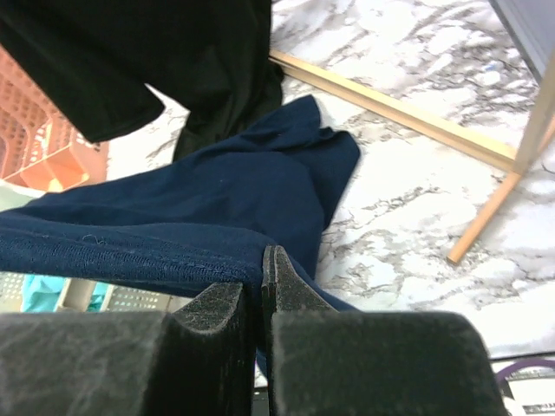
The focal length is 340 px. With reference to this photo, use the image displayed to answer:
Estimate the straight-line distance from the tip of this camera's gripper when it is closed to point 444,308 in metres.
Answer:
0.33

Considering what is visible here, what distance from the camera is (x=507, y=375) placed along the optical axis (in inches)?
13.43

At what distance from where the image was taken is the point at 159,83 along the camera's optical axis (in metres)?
0.55

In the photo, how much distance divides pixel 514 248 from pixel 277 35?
1.831ft

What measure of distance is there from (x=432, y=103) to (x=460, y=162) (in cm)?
10.2

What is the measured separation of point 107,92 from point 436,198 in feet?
1.60

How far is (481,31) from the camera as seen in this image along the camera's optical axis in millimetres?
489

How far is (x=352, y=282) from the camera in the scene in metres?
0.45

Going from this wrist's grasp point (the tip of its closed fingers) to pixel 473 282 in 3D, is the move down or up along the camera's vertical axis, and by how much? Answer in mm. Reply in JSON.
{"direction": "down", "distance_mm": 66}

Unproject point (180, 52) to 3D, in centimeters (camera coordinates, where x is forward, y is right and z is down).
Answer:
(53.0, -15.4, -24.6)

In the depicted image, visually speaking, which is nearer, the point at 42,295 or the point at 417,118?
the point at 417,118

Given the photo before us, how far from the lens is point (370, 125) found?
0.52m

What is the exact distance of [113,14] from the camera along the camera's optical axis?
446mm

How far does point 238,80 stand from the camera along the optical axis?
1.907 ft

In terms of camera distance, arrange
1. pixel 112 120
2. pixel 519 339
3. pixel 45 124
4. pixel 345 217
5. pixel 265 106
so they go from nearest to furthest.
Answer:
1. pixel 519 339
2. pixel 345 217
3. pixel 112 120
4. pixel 265 106
5. pixel 45 124

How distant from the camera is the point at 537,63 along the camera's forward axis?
0.45 metres

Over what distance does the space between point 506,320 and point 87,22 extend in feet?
2.03

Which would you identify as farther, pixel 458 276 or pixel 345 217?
pixel 345 217

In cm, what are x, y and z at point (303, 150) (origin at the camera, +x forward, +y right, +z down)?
(52.7, 3.8, -9.1)

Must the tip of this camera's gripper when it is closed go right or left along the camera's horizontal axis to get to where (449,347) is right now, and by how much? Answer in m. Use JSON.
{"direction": "right", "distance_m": 0.023}

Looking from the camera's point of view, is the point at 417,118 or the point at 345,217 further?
the point at 345,217

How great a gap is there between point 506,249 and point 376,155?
203mm

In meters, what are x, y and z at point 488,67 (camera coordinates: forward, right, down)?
(0.467, 0.290, -0.197)

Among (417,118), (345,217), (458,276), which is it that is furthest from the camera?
(345,217)

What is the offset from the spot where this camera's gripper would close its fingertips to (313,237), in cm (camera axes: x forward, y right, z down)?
(31.3, 5.3, 2.0)

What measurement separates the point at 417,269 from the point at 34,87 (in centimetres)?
95.7

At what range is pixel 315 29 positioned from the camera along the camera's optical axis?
0.63 metres
